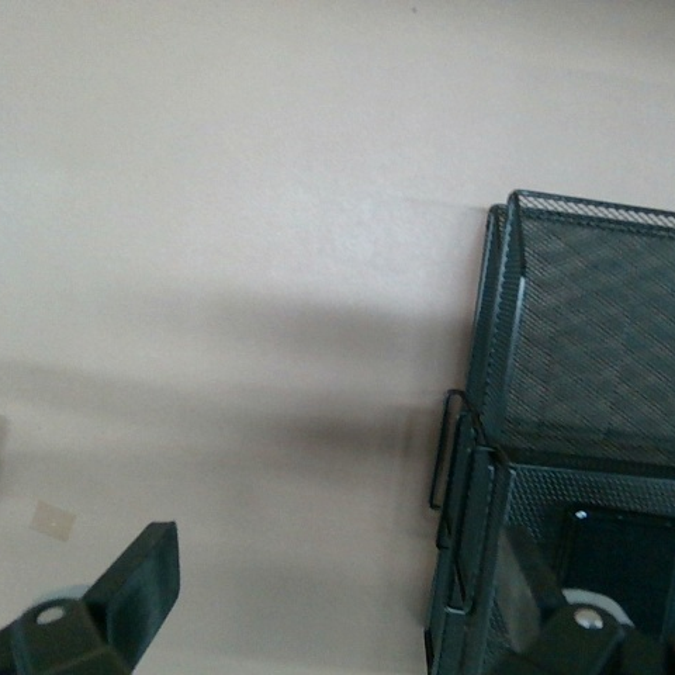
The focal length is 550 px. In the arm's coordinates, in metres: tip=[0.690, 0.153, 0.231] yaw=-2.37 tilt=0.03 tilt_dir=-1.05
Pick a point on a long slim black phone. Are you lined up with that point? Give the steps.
Long slim black phone: pixel (636, 563)
Going straight down, the gripper lands at: (358, 394)
Error right in the image ≈ 0.140 m
Error up in the image ≈ -0.062 m
Image right, in the arm's axes = (cos(yaw), sin(yaw)) = (cos(-2.37), sin(-2.37)) = (-0.717, -0.697)
Image up, in the arm's axes = (-sin(yaw), cos(yaw)) = (0.697, -0.717)
Move = error right × image right + error up × image up = 0.140 × (-0.717, -0.697) + (-0.062) × (0.697, -0.717) = (-0.144, -0.053) m
Goal = tip + move = (0.690, 0.153) + (-0.144, -0.053) = (0.546, 0.100) m
Length of the move = √((-0.144)² + (-0.053)²) = 0.153 m
Lined up (within 0.02 m)? 0.153 ≥ 0.02, so no
